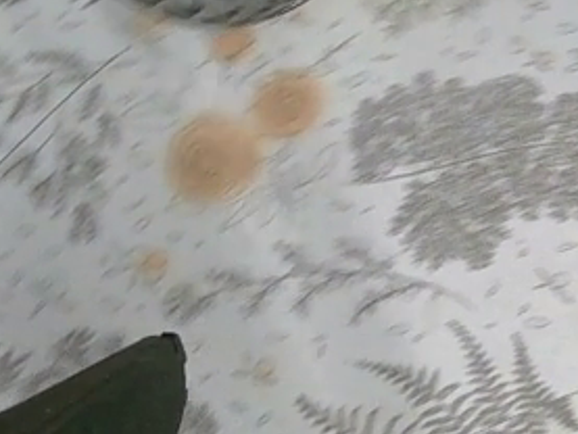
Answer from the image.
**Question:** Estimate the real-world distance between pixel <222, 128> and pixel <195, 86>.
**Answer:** 2.3 cm

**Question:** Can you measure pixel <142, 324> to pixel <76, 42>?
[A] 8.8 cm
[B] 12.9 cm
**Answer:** [B] 12.9 cm

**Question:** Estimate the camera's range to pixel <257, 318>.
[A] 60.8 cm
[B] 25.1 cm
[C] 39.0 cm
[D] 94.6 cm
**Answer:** [C] 39.0 cm

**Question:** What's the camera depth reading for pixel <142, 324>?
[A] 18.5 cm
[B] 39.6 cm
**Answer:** [B] 39.6 cm

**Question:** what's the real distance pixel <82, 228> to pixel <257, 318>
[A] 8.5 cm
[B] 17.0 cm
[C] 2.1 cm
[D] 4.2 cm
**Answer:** [A] 8.5 cm

